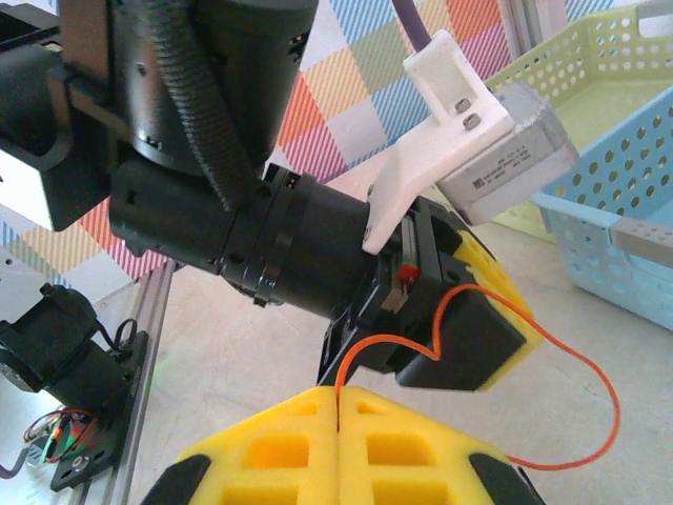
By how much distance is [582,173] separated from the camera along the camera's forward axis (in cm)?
27.1

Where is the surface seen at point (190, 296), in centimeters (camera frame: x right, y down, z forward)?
(-19.7, 5.9, 57.7)

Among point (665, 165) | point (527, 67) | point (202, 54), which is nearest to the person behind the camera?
point (202, 54)

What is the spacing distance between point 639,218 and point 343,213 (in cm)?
26.2

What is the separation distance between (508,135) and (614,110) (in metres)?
0.419

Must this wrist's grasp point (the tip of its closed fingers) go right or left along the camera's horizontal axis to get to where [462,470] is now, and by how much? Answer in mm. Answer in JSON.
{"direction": "right", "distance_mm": 17}

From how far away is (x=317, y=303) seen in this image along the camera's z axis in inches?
6.74

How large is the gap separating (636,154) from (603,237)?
0.096m

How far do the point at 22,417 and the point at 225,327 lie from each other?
0.307 m

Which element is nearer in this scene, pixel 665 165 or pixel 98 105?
pixel 98 105

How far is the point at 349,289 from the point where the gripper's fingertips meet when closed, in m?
0.076

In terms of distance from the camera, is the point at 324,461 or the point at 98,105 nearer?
the point at 324,461

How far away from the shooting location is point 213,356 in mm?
435

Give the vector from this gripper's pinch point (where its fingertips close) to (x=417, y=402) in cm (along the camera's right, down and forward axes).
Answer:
(5.7, 6.6, 18.7)

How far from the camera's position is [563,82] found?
0.499 m

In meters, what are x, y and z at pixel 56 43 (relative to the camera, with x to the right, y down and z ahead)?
(-0.113, -0.086, 0.167)

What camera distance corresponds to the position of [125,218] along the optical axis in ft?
0.509

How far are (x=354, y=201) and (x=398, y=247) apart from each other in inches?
1.16

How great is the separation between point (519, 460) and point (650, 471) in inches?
2.20

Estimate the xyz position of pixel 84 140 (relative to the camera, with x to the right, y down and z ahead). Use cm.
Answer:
(-8.9, -4.1, 14.8)

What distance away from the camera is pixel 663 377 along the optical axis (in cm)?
22.2

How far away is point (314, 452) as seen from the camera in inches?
2.53

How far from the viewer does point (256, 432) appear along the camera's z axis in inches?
2.77

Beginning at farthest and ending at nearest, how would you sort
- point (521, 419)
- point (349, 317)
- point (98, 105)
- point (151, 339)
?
1. point (151, 339)
2. point (521, 419)
3. point (349, 317)
4. point (98, 105)

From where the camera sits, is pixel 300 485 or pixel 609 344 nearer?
pixel 300 485

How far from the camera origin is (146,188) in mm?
152

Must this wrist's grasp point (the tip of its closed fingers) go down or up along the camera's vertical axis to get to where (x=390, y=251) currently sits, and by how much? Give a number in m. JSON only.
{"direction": "up", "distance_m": 0.036}
